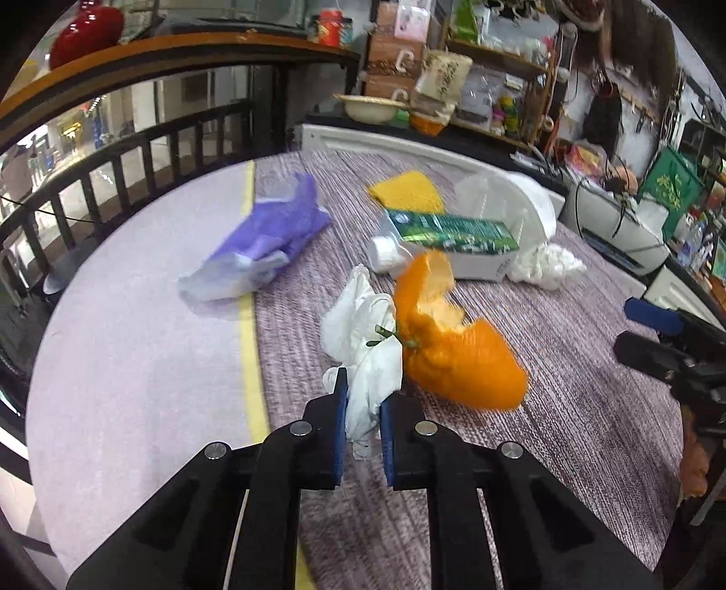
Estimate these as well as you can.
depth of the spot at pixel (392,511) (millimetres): 114
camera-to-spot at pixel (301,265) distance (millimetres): 239
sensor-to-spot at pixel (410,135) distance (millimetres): 644
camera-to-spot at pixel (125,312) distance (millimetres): 175
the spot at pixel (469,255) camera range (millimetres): 217
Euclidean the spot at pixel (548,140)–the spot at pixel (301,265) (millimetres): 1023
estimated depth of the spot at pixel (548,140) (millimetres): 706
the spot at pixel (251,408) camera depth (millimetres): 145
